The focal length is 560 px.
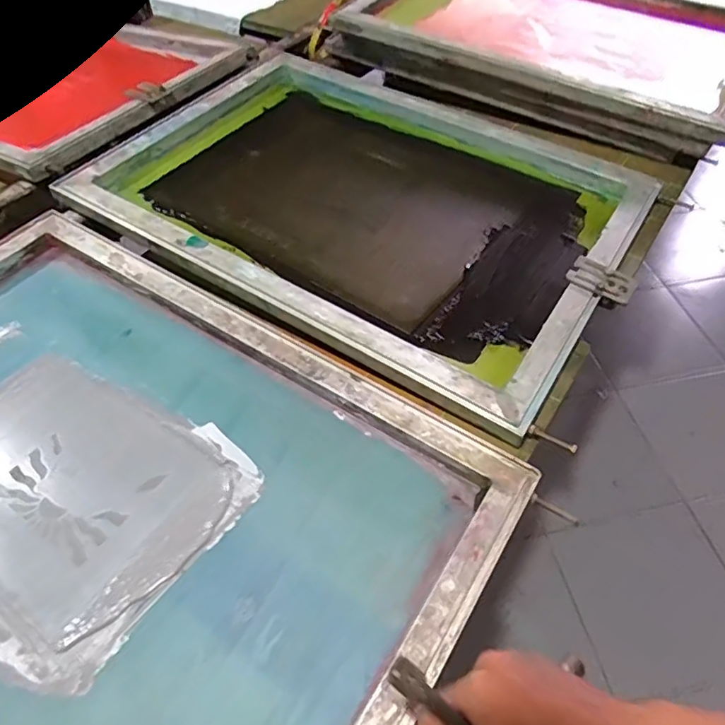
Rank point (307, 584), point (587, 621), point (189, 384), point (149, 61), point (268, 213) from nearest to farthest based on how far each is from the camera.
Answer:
point (307, 584)
point (189, 384)
point (268, 213)
point (149, 61)
point (587, 621)

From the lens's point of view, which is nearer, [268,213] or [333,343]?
[333,343]

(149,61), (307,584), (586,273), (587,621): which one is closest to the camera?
(307,584)

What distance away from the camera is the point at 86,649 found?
0.468m

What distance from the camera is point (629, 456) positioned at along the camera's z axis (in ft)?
5.652

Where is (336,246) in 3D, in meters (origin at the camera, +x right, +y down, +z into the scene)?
(-0.036, -0.162, 0.781)

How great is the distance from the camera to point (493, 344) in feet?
2.271

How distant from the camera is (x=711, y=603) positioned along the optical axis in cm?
147.0

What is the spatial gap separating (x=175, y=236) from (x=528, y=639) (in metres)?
1.286

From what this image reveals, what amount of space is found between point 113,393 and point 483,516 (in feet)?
1.398

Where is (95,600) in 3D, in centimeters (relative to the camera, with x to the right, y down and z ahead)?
(-23.5, 21.0, 49.2)

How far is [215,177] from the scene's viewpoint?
3.048 feet

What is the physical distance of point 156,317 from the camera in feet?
2.325

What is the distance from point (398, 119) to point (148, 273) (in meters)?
0.584

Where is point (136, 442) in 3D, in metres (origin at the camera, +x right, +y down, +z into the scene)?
(-0.240, 0.085, 0.594)

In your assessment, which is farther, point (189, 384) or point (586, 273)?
point (586, 273)

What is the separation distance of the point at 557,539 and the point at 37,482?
1331 mm

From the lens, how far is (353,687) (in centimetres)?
45.4

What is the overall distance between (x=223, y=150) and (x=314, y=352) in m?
0.544

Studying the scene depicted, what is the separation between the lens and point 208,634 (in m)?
0.476

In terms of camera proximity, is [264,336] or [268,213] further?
[268,213]

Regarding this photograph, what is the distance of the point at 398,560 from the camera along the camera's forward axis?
515 millimetres

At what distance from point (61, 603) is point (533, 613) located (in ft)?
4.204
